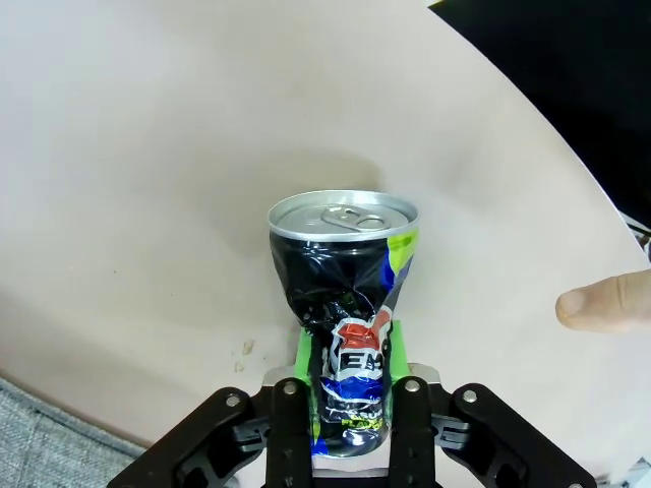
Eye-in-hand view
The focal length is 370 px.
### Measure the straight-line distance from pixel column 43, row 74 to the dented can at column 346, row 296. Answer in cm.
~15 centimeters

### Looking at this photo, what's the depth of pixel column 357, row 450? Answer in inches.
~5 inches

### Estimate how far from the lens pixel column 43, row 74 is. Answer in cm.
~10 centimeters

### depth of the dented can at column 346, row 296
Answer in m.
~0.12 meters

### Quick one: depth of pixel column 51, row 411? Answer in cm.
~16 centimeters

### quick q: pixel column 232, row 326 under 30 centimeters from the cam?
yep

